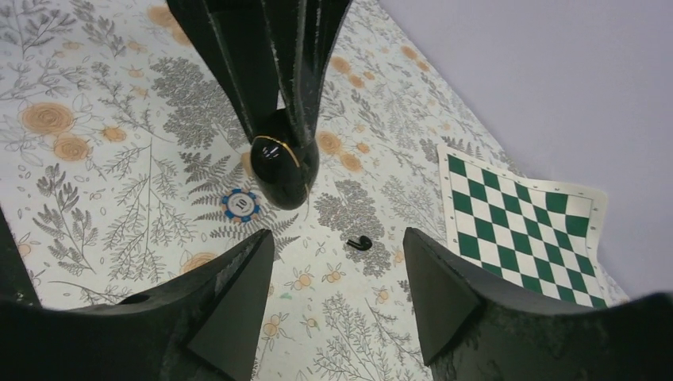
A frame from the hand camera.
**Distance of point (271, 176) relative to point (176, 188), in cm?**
22.5 cm

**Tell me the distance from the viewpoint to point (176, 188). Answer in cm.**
34.9 cm

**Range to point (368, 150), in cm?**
50.1 cm

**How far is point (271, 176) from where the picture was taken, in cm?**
16.7 cm

